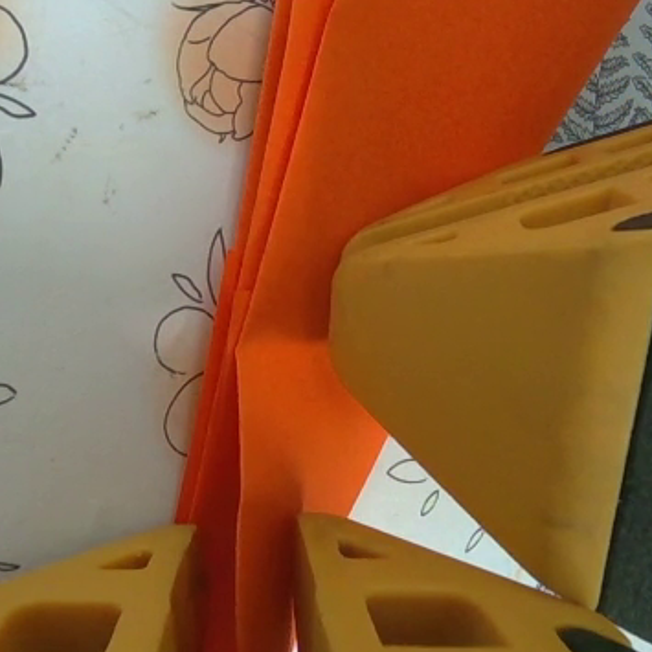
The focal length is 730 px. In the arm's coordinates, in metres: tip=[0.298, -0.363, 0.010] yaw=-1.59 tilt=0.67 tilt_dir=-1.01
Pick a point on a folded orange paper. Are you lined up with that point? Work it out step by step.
Folded orange paper: at (474, 26)
Going straight down, the gripper lands at: (242, 552)
Error right in the image ~ 0.034 m
Error up in the image ~ 0.068 m
Image right, in the arm's axes = (cos(yaw), sin(yaw)) = (cos(-1.59), sin(-1.59)) = (-0.019, -1.000)
Image up, in the arm's axes = (-sin(yaw), cos(yaw)) = (1.000, -0.019)
Move = error right * image right + error up * image up = 0.034 * (-0.019, -1.000) + 0.068 * (1.000, -0.019) = (0.067, -0.035) m
Goal = tip + move = (0.298, -0.363) + (0.067, -0.035) = (0.365, -0.398) m
Length of the move = sqrt(0.067**2 + (-0.035)**2) = 0.076 m
Lined up (within 0.02 m)? 0.076 >= 0.02, so no
